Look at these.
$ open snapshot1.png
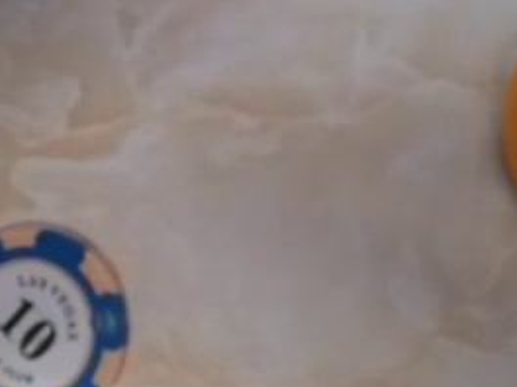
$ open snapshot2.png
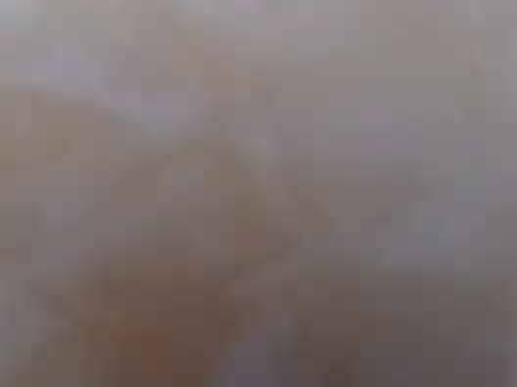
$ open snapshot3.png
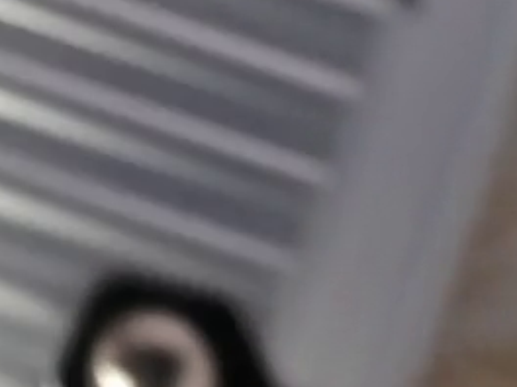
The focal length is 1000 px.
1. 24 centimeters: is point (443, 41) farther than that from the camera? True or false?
false
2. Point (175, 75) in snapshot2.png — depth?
7.1 centimeters
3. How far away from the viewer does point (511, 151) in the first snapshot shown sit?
17.1 centimeters
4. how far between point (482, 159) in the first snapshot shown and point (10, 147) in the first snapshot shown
9.2 centimeters
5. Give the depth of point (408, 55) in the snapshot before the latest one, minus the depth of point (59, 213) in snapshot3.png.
-4.5 centimeters
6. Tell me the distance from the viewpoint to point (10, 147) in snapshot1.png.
19.7 centimeters
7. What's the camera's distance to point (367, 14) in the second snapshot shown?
7.0 centimeters
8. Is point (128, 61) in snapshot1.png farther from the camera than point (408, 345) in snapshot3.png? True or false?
true
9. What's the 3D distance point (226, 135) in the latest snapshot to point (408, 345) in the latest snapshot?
3.4 centimeters
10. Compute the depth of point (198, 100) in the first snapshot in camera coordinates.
18.8 centimeters
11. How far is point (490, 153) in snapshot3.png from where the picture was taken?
12.3 centimeters
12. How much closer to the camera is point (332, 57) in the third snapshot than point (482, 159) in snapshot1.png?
5.6 centimeters
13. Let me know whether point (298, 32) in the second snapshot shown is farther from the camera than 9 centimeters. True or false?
false
